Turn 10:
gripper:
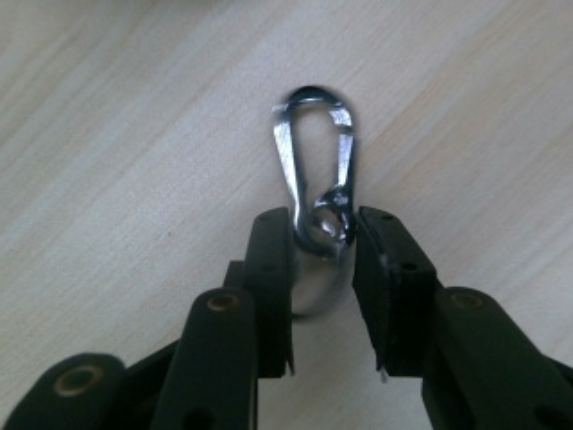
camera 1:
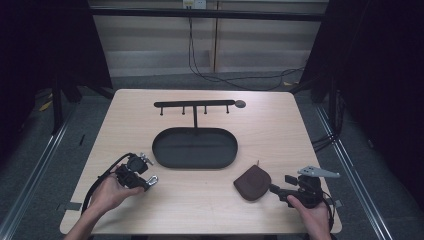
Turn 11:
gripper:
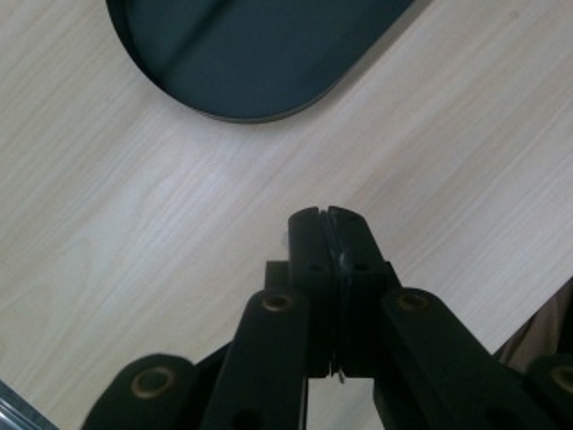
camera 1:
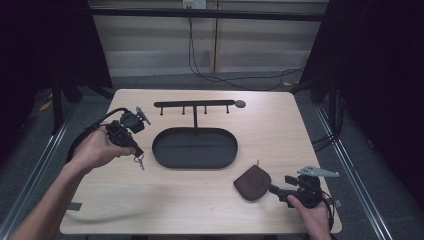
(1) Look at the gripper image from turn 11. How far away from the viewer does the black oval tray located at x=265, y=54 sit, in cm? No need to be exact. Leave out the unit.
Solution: 24
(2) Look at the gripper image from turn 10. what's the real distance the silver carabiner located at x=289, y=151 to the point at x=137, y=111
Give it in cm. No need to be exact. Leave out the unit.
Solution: 5
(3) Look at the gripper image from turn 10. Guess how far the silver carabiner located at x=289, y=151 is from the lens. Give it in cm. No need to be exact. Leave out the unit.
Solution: 12
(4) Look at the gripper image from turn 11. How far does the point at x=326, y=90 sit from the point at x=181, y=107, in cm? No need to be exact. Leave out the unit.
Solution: 9
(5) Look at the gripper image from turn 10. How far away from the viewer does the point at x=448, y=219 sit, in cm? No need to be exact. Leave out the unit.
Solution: 12
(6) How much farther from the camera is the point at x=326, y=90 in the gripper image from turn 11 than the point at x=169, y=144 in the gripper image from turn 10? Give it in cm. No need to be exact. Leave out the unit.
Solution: 12
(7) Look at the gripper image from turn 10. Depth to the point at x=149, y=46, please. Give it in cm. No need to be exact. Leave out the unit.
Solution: 11
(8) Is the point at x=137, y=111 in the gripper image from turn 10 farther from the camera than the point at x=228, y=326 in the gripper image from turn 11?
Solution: No
